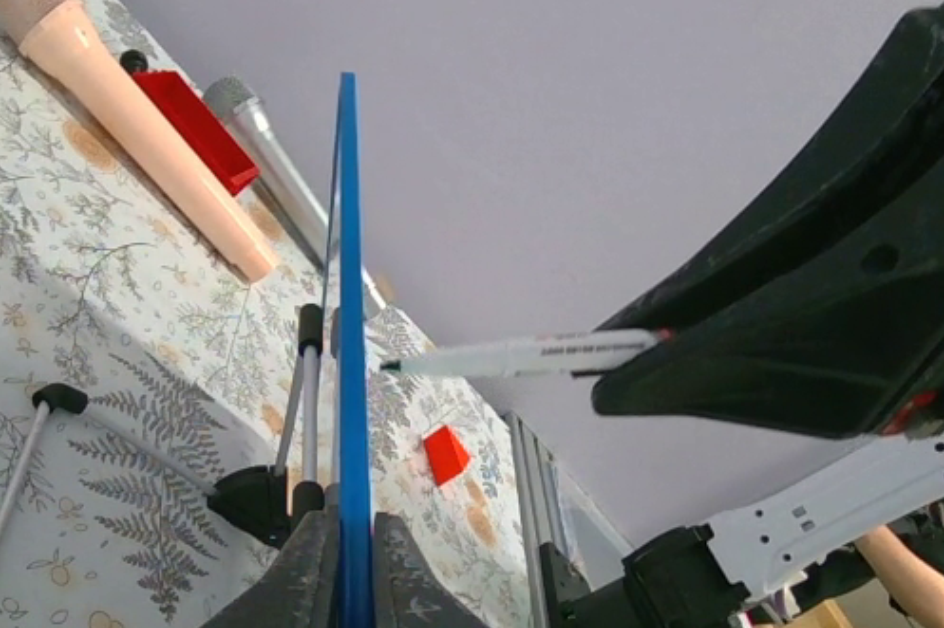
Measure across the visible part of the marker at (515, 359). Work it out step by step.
Physical size ≈ 7.4 cm
Edges: (392, 371), (653, 346)
Size in pixels = sqrt((653 - 392)^2 + (371 - 346)^2) = 262 px
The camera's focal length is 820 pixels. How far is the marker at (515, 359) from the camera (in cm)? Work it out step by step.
Depth = focal length * physical size / size in pixels = 820 * 7.4 / 262 = 23.2 cm
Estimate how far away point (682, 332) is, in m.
0.223
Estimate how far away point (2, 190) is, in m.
0.419
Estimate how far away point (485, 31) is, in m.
0.716
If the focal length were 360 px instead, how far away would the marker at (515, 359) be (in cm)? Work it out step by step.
Depth = focal length * physical size / size in pixels = 360 * 7.4 / 262 = 10.2 cm
